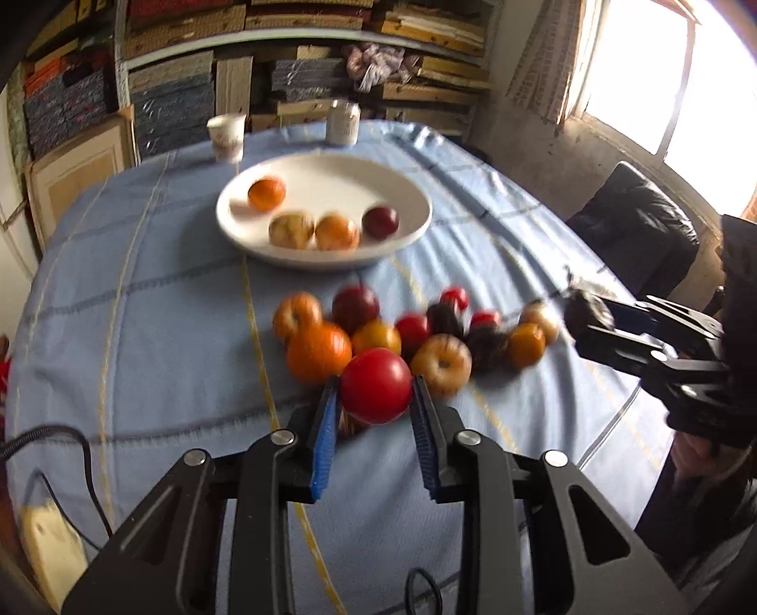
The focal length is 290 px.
Edge to edge, the red tomato spans 28 millimeters.
Comparing the red tomato and the white can, the more distant object is the white can.
From the look of it, the white bowl is 369 millimeters from the camera.
In the real scene, the white bowl at (406, 188) and the white can at (342, 123) are separated by 245 millimeters, point to point.
The 3D distance between the paper cup at (227, 137) and the red tomato at (375, 386) comes to 505 millimeters.
